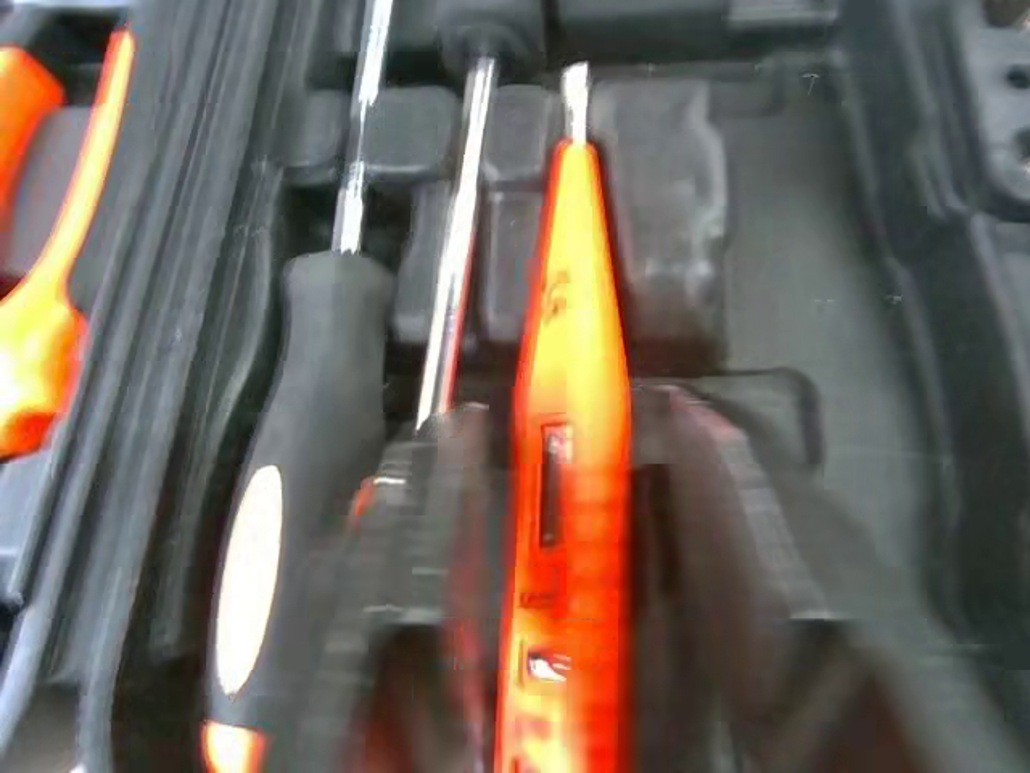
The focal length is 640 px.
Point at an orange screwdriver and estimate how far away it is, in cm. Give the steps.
Location: (564, 485)
Edge pixels: (512, 451), (629, 453)
Size in pixels = √((629 − 512)² + (453 − 451)²) = 117 px
Physical size ≈ 1.7 cm
Distance from the camera = focal length × physical size ÷ size in pixels = 640 × 1.7 ÷ 117 = 9.3 cm
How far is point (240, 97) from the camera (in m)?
0.121
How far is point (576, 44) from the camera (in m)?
0.131
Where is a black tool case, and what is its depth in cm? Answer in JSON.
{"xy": [903, 324], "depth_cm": 11.3}
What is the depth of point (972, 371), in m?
0.100
